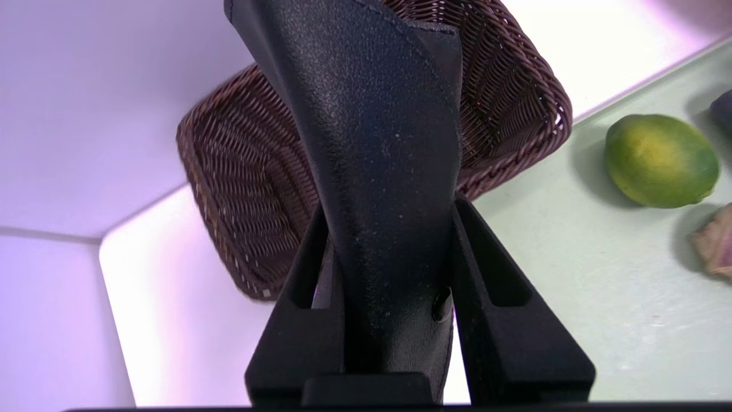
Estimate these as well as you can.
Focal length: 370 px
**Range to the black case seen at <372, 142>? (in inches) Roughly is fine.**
Roughly 3 inches from the viewpoint.

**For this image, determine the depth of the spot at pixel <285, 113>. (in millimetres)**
Around 378 millimetres.

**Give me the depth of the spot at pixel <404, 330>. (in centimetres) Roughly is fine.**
Estimated at 9 centimetres.

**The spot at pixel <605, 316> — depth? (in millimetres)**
317 millimetres.

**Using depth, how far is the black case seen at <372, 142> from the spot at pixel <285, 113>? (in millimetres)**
approx 325 millimetres

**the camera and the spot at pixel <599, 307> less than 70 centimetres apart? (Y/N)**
Y.

